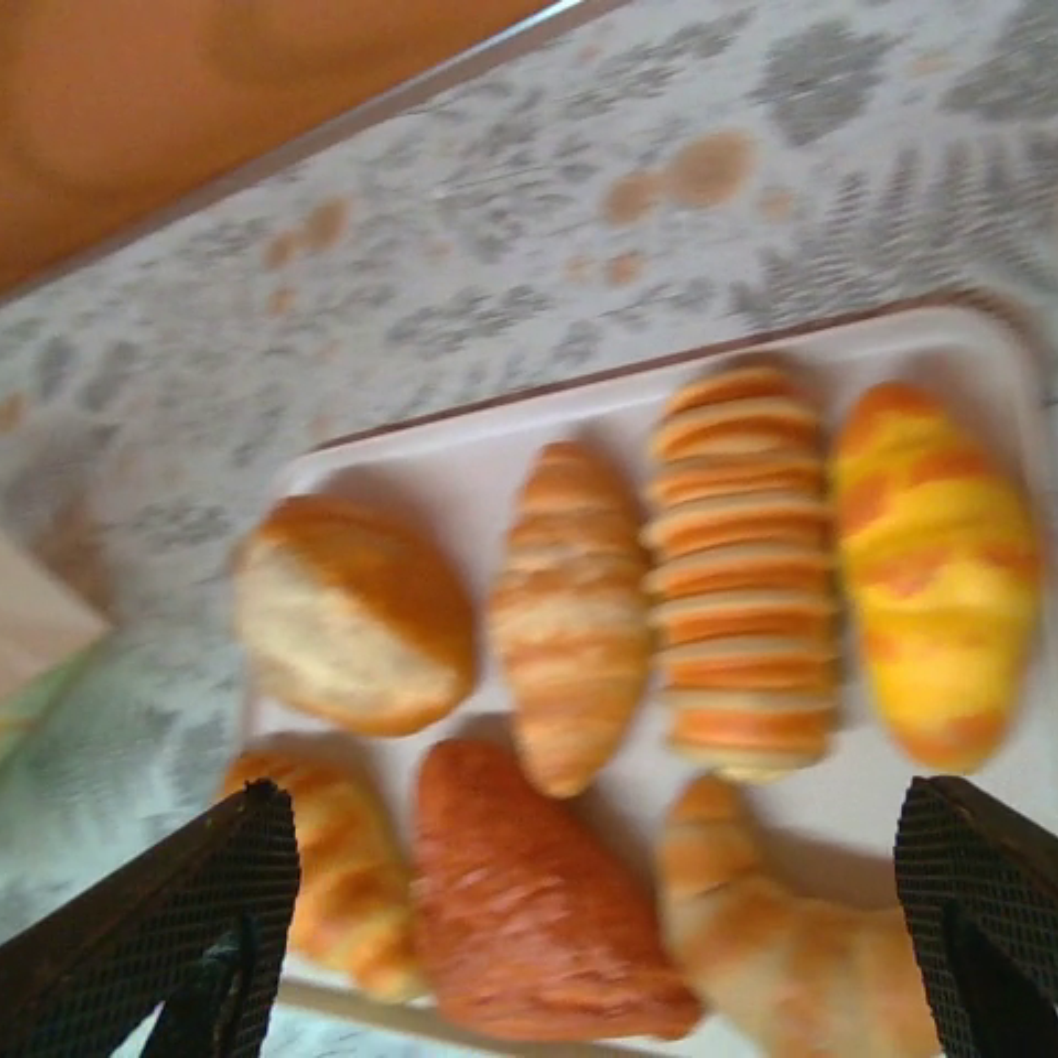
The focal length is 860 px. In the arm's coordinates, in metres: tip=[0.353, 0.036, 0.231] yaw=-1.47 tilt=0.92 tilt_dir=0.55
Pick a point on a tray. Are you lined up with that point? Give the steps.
Tray: pixel (452, 468)
Where the gripper would land if it went straight down: (935, 825)
Gap right in the image ≈ -0.199 m
Gap up in the image ≈ 0.168 m
Image right, in the arm's axes = (cos(yaw), sin(yaw)) = (cos(-1.47), sin(-1.47)) = (0.101, -0.995)
Image up, in the arm's axes = (-sin(yaw), cos(yaw)) = (0.995, 0.101)
Move = gap right * image right + gap up * image up = -0.199 * (0.101, -0.995) + 0.168 * (0.995, 0.101) = (0.147, 0.215) m
New position = tip + move = (0.353, 0.036) + (0.147, 0.215) = (0.500, 0.251) m
Distance to move = sqrt(0.147^2 + 0.215^2) = 0.260 m
Lined up (within 0.02 m)? 0.260 >= 0.02, so no
